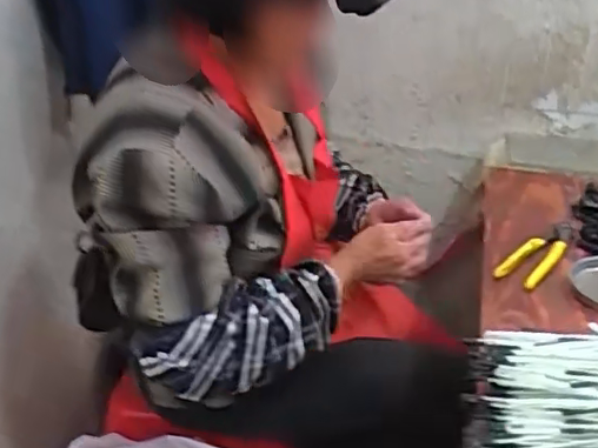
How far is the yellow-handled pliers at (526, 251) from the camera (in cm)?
94.3
